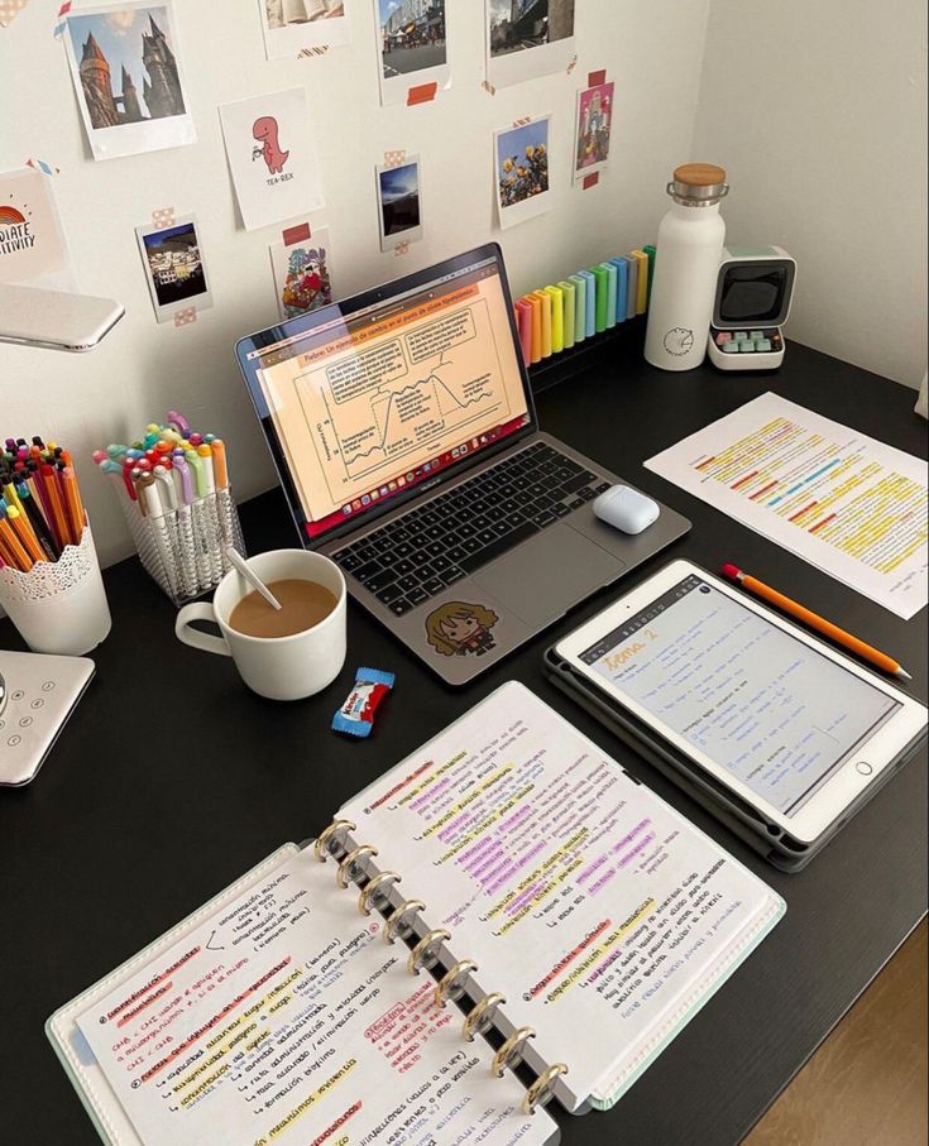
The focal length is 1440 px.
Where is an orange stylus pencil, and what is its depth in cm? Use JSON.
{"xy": [817, 622], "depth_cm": 110.3}
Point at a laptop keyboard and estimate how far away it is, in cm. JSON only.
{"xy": [469, 526], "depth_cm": 119.1}
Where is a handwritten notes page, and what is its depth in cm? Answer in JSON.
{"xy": [565, 886], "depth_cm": 94.8}
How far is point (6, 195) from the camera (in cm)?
98.8
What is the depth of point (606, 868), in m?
0.956
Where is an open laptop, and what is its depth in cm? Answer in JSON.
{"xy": [437, 464], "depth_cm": 122.8}
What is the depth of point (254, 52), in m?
1.055
